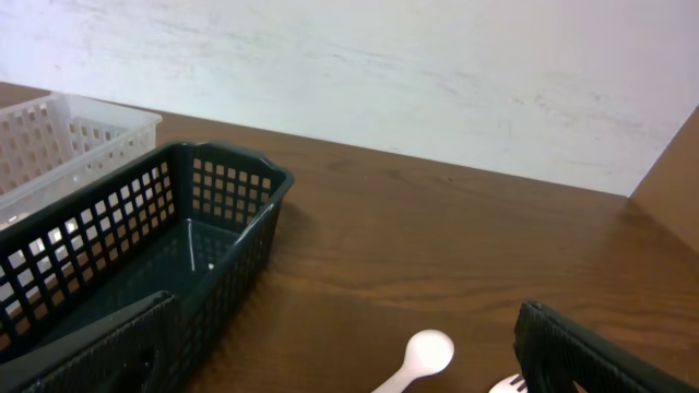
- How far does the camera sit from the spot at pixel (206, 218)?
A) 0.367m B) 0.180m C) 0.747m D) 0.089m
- A) 0.367m
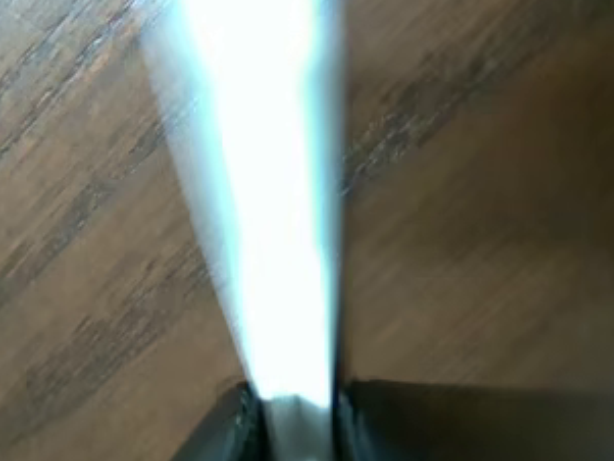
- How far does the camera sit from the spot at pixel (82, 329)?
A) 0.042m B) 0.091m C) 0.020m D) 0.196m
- B) 0.091m
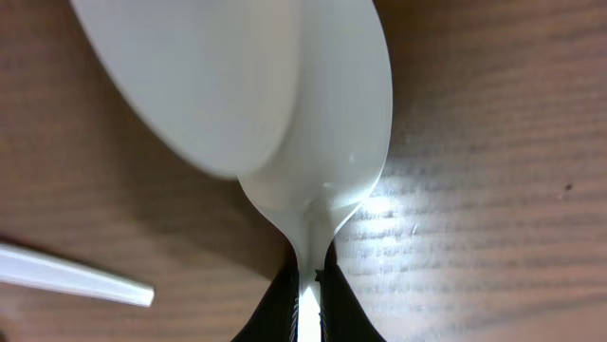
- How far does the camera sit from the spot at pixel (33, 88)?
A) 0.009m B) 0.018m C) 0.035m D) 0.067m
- D) 0.067m
